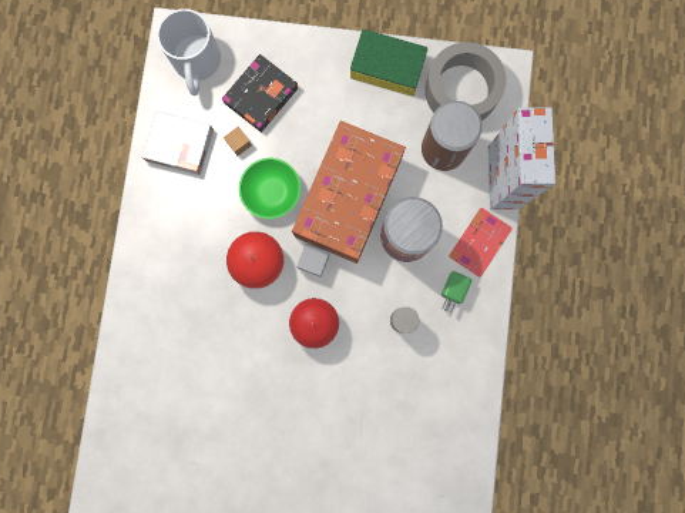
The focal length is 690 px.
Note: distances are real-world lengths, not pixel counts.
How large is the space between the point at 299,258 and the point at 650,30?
5.043 feet

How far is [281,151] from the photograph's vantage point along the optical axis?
0.99m

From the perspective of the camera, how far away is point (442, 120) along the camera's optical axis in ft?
2.86

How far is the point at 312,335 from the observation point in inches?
35.69

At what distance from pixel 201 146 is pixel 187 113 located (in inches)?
2.69

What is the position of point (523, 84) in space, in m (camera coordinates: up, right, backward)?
(0.251, 0.265, -1.000)

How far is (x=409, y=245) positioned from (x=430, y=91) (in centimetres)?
23.6

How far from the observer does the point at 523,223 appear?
6.266ft

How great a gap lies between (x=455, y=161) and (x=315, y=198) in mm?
196

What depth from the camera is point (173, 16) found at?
0.94 metres

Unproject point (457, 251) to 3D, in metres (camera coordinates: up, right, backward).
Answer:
(0.007, 0.163, -0.975)

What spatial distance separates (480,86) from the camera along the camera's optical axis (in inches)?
39.40

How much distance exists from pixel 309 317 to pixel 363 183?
0.19 meters

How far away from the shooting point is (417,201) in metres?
0.87

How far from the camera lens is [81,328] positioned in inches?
74.37

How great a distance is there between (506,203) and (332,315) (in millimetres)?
278

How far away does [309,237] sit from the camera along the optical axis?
91.0 cm

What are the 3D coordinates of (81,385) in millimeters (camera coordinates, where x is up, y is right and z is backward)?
(-347, -703, -1874)
